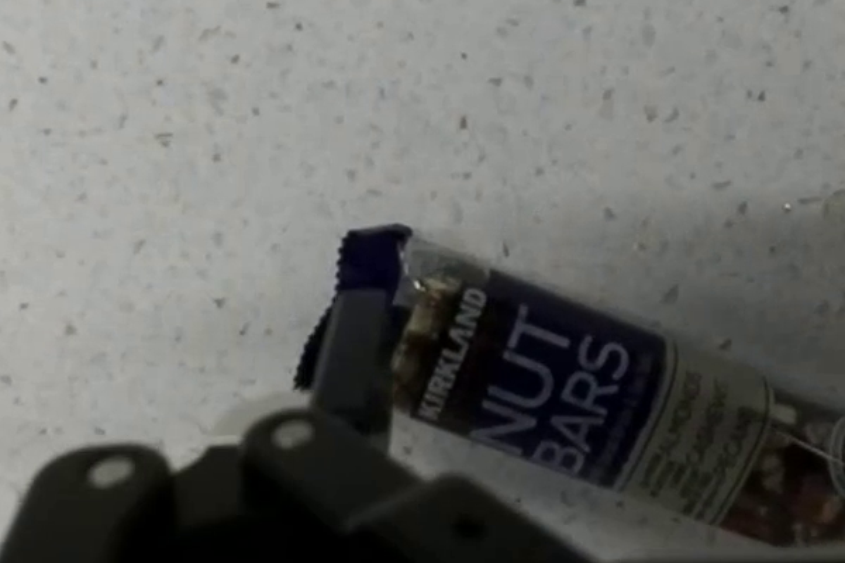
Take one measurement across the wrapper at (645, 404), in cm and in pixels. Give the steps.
Actual span ≈ 3.4 cm
Edges: (612, 490), (672, 337)
Span in the image = sqrt((672 - 612)^2 + (490 - 337)^2) = 164 px
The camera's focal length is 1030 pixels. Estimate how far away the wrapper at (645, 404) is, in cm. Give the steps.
Depth = focal length * actual span / span in the image = 1030 * 3.4 / 164 = 21.4 cm
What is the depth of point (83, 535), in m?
0.10
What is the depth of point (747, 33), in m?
0.21
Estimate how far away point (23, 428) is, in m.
0.24
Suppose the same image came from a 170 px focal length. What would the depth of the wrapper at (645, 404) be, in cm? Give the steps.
Depth = focal length * actual span / span in the image = 170 * 3.4 / 164 = 3.5 cm
